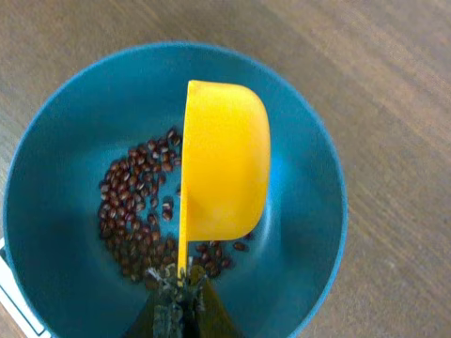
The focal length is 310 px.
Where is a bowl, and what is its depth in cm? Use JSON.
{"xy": [116, 106], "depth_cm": 19.3}
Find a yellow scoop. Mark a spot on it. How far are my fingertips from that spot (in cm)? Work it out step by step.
Where the fingertips would meet: at (187, 280), depth ≈ 9.5 cm
Yellow scoop: at (226, 130), depth ≈ 10.8 cm
Ahead = object depth − fingertip depth = 10.8 − 9.5 = 1.3 cm
Right of the fingertips ≈ 1.4 cm
Down from the fingertips ≈ -4.8 cm
Straight-line distance = √(ahead² + right² + down²) = √(1.3² + 1.4² + (-4.8)²) = 5.2 cm
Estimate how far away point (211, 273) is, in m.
0.20
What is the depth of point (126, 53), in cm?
16.5
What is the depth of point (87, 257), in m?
0.19
